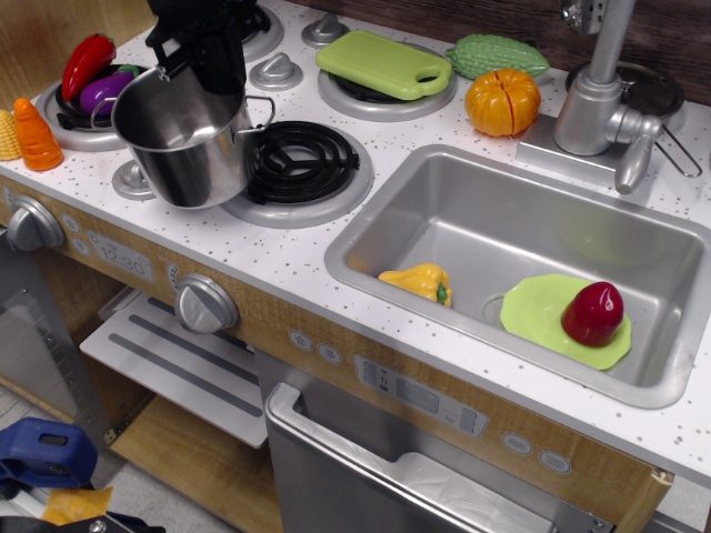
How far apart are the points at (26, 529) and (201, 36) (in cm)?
35.0
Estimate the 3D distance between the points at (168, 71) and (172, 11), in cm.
4.5
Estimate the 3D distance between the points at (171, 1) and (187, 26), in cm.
2.1
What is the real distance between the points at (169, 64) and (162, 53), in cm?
0.9
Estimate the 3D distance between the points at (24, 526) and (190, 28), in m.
0.329
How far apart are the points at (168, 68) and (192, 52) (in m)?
0.024
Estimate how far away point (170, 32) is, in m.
0.453
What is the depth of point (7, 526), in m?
0.256
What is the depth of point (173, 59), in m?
0.465
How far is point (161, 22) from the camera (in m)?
0.468
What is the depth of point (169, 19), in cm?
47.0
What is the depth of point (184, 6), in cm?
45.5
